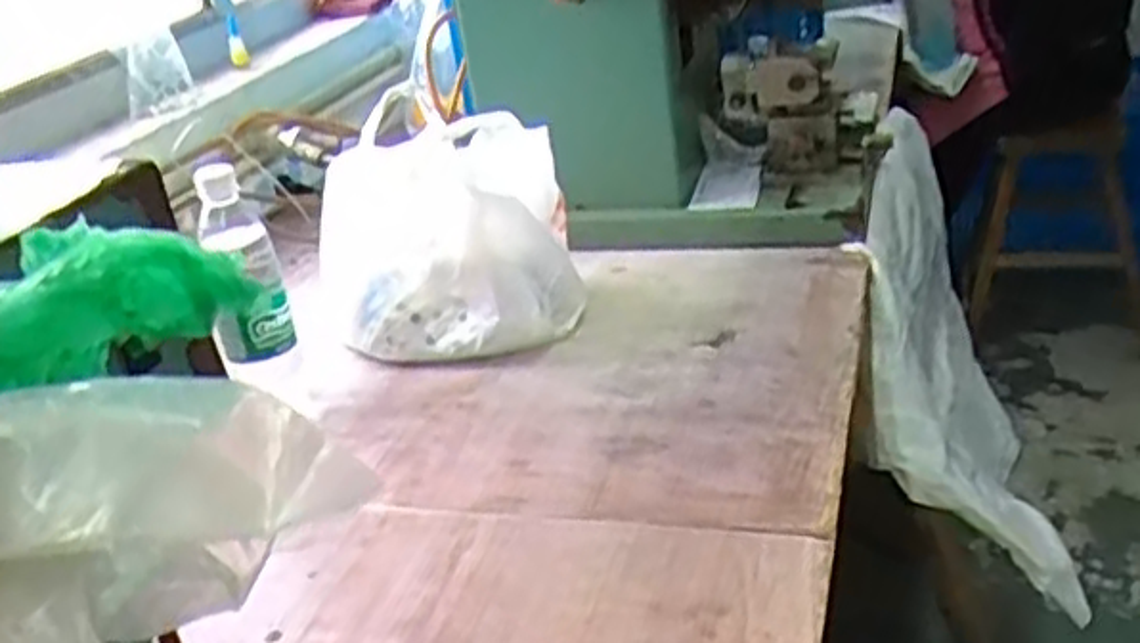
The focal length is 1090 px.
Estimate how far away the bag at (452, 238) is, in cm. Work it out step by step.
Endpoints: (407, 80), (407, 363)
Actual size ~ 26.1 cm
Size in the image = 363 - 80 = 283 px
Distance from the camera = focal length * actual size / size in the image = 1090 * 26.1 / 283 = 100.5 cm
